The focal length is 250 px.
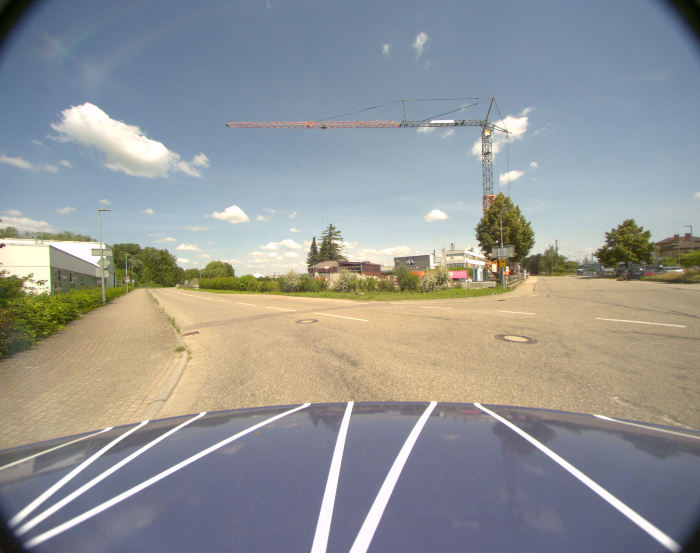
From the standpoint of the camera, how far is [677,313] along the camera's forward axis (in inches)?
329

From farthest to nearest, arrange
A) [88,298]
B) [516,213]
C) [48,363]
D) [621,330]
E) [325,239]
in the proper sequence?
[325,239]
[516,213]
[88,298]
[621,330]
[48,363]

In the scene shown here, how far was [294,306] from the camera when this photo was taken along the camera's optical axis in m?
15.1

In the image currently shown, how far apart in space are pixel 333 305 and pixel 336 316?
4654 millimetres

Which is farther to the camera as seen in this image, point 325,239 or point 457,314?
point 325,239

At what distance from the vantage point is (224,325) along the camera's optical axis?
29.8 feet

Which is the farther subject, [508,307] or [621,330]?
[508,307]

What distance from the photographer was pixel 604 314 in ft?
28.4

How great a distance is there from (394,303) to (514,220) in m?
23.3

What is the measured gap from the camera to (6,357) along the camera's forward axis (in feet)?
16.2

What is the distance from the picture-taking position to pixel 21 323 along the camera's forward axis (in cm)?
565

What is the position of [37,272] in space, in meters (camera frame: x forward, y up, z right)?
(16.87, 0.48, -21.57)

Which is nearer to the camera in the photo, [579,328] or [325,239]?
[579,328]

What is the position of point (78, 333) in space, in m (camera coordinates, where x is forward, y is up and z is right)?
(7.61, -1.69, -8.43)

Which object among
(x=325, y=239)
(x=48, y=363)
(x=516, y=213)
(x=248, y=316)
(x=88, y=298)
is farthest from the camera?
(x=325, y=239)

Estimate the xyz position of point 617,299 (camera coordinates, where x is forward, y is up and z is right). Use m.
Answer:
(12.91, -1.04, 13.99)

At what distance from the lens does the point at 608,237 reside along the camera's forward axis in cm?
4232

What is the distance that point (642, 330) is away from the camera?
20.7 ft

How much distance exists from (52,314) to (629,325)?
16.5 m

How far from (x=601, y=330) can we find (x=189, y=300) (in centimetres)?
2561

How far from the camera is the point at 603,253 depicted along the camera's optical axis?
138 ft

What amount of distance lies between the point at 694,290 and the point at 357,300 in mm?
20063

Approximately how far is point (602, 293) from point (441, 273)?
9888 mm
